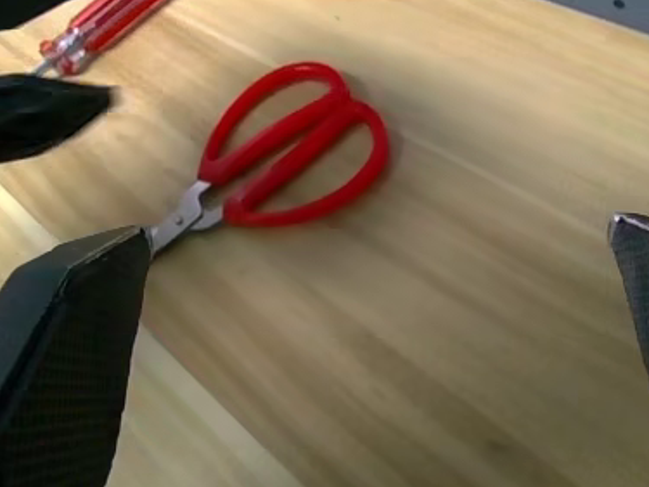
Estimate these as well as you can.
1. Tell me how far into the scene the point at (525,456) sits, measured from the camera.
I'd estimate 24.3 centimetres.
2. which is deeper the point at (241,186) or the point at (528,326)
It would be the point at (241,186).
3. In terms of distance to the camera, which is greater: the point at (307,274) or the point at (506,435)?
The point at (307,274).
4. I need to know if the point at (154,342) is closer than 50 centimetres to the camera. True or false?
true
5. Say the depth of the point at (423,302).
Its depth is about 28.1 centimetres.
